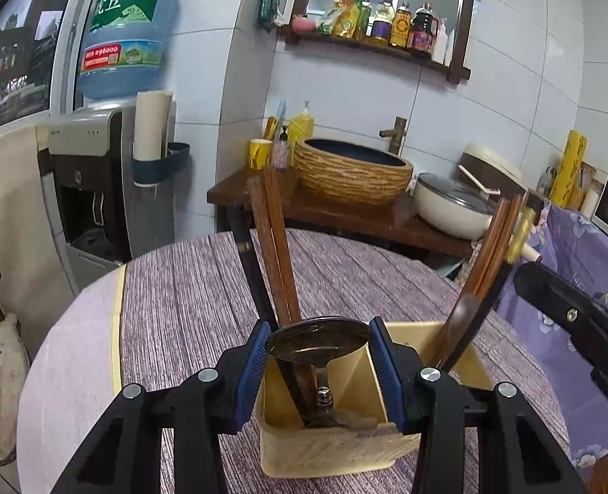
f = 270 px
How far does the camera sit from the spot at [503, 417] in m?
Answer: 0.047
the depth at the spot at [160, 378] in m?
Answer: 0.239
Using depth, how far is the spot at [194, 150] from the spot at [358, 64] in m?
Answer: 0.698
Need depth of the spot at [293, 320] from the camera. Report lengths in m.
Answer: 0.143
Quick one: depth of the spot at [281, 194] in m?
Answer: 0.758
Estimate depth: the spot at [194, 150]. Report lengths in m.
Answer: 0.729
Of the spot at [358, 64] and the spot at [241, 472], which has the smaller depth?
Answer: spot at [241, 472]
